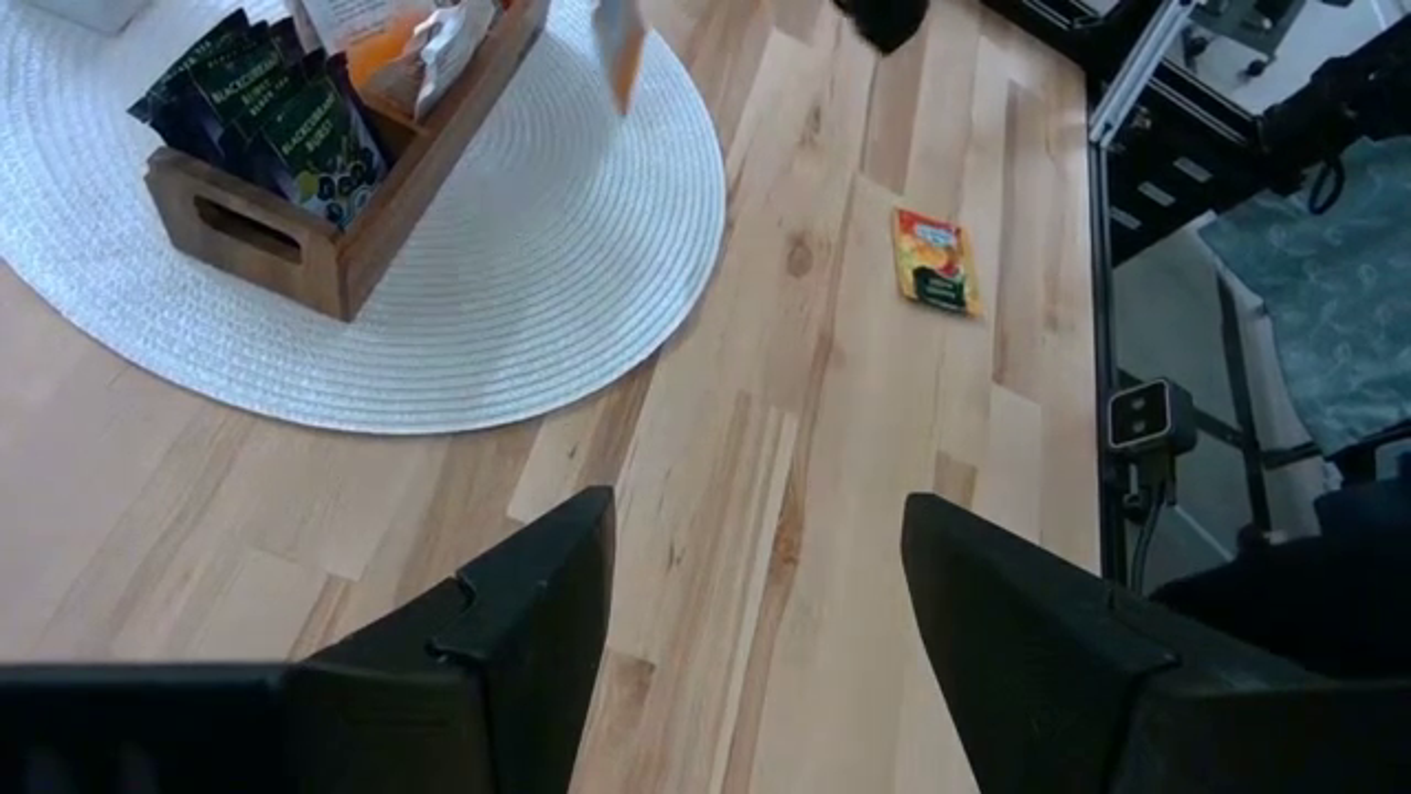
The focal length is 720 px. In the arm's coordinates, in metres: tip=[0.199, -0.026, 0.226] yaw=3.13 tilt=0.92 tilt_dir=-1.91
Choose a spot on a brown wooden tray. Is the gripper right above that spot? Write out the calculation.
Brown wooden tray: at (237, 228)
Spot straight below the gripper: (519, 696)
Offset right in the picture: about -0.143 m
Offset up in the picture: about 0.163 m
Picture right, in the arm's axes = (cos(yaw), sin(yaw)) = (cos(3.13), sin(3.13)) = (-1.000, 0.012)
Picture up, in the arm's axes = (-sin(yaw), cos(yaw)) = (-0.012, -1.000)
Move = offset right * picture right + offset up * picture up = -0.143 * (-1.000, 0.012) + 0.163 * (-0.012, -1.000) = (0.141, -0.165) m
Target = tip + move = (0.199, -0.026) + (0.141, -0.165) = (0.340, -0.191) m
Distance to move = sqrt(0.141^2 + (-0.165)^2) = 0.217 m
Lined up (within 0.02 m)? 0.217 >= 0.02, so no
